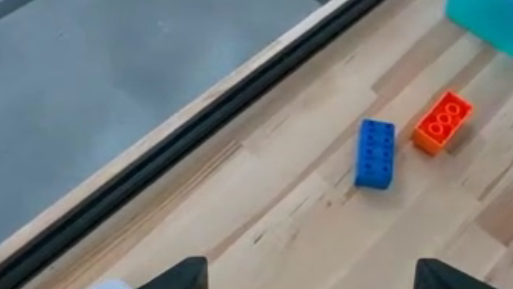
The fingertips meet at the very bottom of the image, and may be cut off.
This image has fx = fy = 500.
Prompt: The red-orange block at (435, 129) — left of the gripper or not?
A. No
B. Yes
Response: A. No

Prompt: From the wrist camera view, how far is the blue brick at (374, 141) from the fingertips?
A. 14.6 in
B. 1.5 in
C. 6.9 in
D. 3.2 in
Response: A. 14.6 in

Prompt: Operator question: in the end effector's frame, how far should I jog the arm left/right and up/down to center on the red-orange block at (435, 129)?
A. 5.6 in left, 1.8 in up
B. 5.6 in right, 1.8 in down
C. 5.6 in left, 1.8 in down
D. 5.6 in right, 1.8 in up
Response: B. 5.6 in right, 1.8 in down

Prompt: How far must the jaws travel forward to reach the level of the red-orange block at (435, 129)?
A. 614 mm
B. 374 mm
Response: B. 374 mm

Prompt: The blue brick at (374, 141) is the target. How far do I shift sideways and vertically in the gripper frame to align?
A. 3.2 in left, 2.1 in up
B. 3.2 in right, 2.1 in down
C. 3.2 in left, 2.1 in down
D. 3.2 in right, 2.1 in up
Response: B. 3.2 in right, 2.1 in down

